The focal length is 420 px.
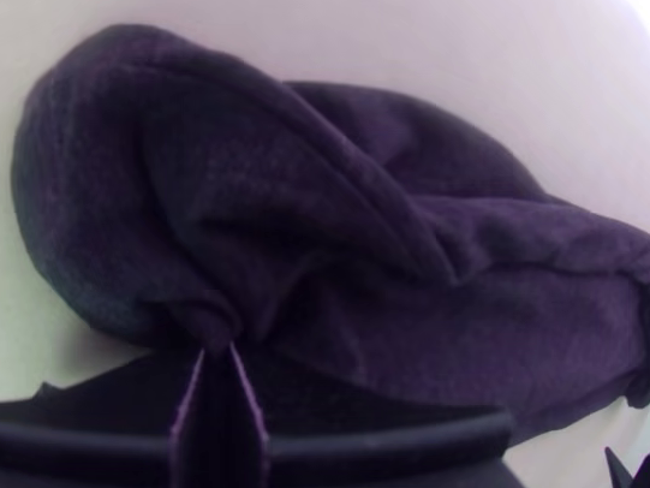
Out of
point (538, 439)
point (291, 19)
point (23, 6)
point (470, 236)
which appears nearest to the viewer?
point (23, 6)

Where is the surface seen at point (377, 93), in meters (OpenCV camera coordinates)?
(0.019, -0.047, 0.127)

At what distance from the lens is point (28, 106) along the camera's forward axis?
0.086 meters

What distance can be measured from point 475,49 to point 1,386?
0.716 ft

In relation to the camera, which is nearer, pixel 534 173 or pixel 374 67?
pixel 374 67

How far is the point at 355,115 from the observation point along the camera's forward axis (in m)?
0.122

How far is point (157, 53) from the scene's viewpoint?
0.301 feet

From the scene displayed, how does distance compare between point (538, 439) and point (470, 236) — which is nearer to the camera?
point (470, 236)

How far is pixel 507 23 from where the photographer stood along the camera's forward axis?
159 millimetres

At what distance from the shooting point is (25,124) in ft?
0.280

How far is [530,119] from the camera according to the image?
0.580 feet

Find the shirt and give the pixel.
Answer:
(340,254)

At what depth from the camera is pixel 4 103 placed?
8.3 cm

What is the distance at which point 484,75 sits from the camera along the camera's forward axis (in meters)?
0.157

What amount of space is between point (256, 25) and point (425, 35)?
6.7 centimetres

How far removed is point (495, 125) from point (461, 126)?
35 millimetres

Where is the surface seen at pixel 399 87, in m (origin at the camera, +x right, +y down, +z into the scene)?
(0.029, -0.054, 0.139)

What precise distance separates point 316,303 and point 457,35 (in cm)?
11.7
